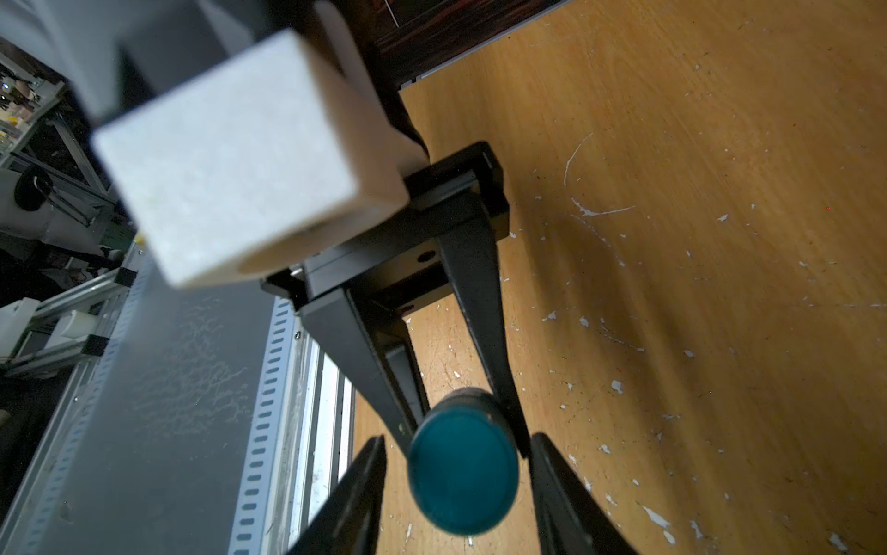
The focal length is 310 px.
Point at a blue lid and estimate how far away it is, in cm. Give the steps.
Pixel: (463, 455)
Edge pixels: (408, 470), (518, 470)
Size in pixels = 518 - 408 = 110 px
Actual size: about 3.0 cm
Depth = focal length * actual size / size in pixels = 310 * 3.0 / 110 = 8.5 cm
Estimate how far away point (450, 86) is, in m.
0.453
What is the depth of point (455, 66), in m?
0.468
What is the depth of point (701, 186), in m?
0.259
